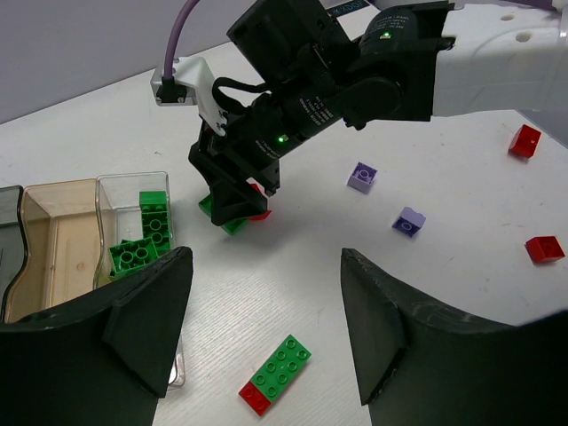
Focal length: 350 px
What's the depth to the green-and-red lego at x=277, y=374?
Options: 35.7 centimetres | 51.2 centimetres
35.7 centimetres
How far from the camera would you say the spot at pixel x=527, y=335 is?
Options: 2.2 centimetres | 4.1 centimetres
4.1 centimetres
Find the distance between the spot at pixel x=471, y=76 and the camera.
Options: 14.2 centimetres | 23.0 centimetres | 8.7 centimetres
23.0 centimetres
